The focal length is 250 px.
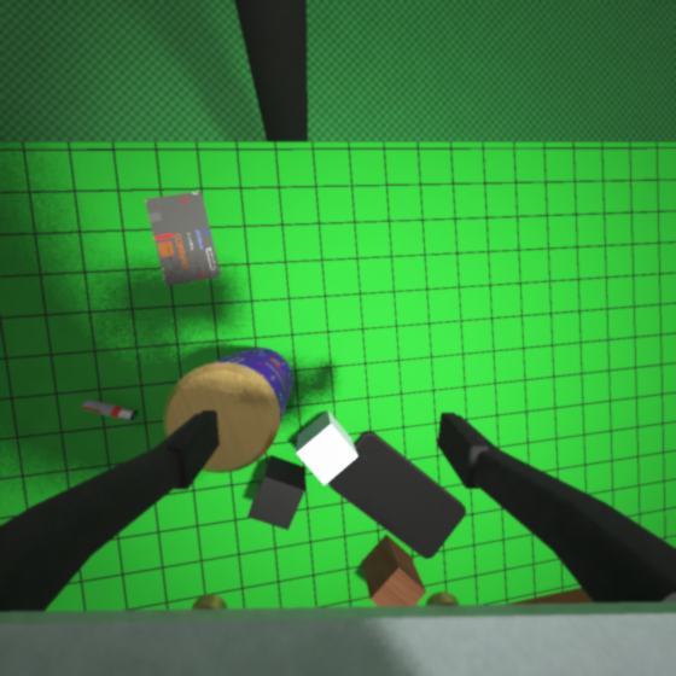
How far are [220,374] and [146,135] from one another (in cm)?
148.8

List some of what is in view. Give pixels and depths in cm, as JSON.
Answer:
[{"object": "cube", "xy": [279, 493], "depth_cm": 23.2}, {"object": "phone", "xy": [398, 495], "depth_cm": 27.9}, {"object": "card", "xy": [182, 238], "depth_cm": 25.1}, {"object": "battery", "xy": [110, 409], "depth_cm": 24.1}, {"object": "block", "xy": [325, 447], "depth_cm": 23.4}, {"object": "can", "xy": [235, 404], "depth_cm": 14.5}]

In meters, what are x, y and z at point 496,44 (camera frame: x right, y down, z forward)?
(0.778, -1.441, 1.235)

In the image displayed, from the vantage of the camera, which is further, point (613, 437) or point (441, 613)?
point (613, 437)

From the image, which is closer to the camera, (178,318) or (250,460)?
(250,460)

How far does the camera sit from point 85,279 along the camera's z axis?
243 mm

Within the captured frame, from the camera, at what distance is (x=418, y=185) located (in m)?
0.277

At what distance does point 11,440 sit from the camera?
0.792ft

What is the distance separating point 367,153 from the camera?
26.9 cm

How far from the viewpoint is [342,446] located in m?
0.236

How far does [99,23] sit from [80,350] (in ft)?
5.580

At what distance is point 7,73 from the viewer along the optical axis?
101.1 cm

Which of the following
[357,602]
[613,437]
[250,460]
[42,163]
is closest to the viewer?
[250,460]

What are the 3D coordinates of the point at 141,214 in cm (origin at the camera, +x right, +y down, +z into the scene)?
(-19.2, -12.1, 24.7)

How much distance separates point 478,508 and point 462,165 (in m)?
0.397

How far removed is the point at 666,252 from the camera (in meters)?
0.316

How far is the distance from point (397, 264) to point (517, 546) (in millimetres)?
369

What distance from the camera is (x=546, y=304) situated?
300 millimetres
